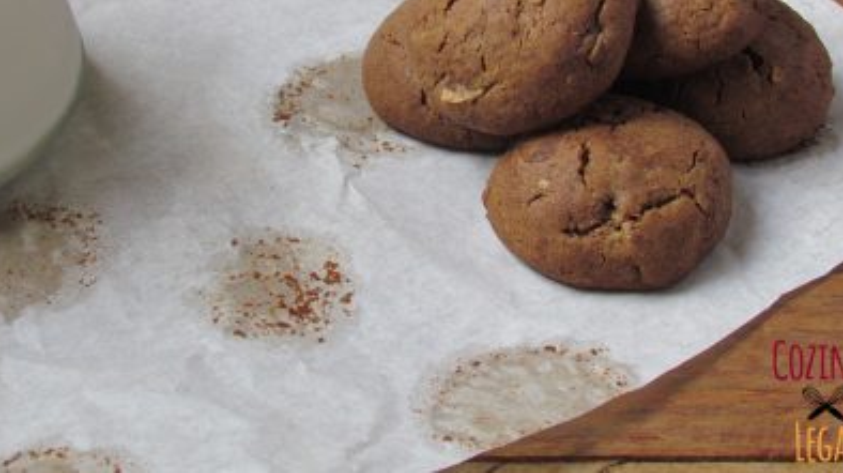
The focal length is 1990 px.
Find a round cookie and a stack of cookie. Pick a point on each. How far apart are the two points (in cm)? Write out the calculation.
Round cookie: pixel (612, 197), depth ~ 44.5 cm
Stack of cookie: pixel (583, 48), depth ~ 44.6 cm
Difference across the image ~ 3.4 cm
Depth difference = 44.6 - 44.5 = 0.1 cm
Total distance = sqrt(difference across the image**2 + depth difference**2) = sqrt(3.4**2 + 0.1**2) = 3.4 cm
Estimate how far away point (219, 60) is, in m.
0.526
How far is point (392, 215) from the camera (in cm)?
47.2
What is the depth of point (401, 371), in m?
0.435
